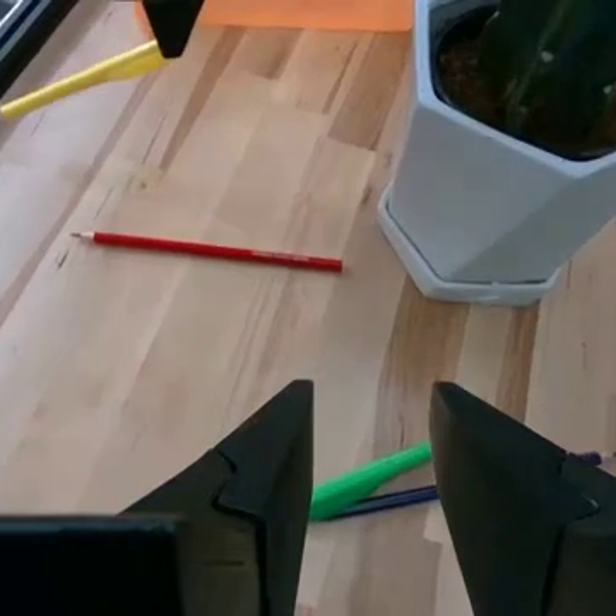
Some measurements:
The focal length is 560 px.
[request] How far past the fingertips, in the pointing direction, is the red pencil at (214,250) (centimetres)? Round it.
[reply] 25 centimetres.
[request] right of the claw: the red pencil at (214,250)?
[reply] No.
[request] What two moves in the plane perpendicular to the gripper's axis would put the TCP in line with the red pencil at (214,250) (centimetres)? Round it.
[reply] 9 centimetres to the left; 3 centimetres down.
